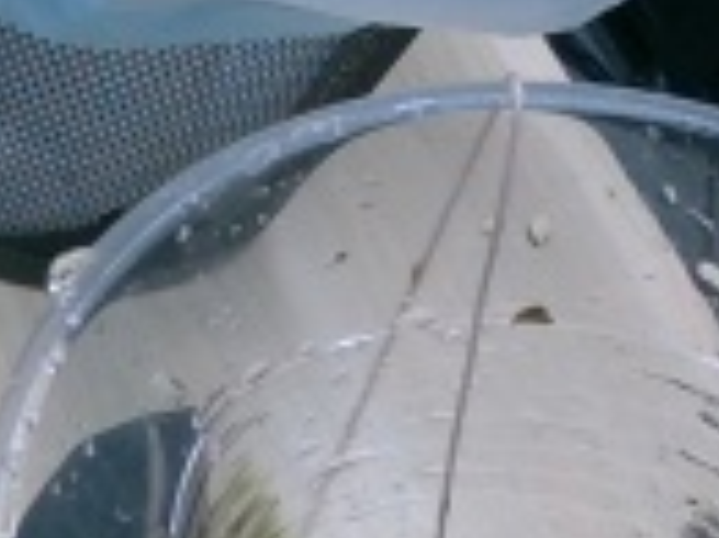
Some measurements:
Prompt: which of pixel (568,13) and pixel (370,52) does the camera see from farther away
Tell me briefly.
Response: Pixel (370,52) is further away.

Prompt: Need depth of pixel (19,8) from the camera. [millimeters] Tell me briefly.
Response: 249 millimetres, roughly.

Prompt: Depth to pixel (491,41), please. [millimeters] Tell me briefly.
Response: Approximately 580 millimetres.

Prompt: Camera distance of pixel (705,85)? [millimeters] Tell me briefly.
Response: 1810 millimetres from the camera.

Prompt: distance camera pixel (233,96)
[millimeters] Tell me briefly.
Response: Close to 314 millimetres.

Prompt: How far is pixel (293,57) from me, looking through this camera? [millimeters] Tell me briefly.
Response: I'd estimate 309 millimetres.

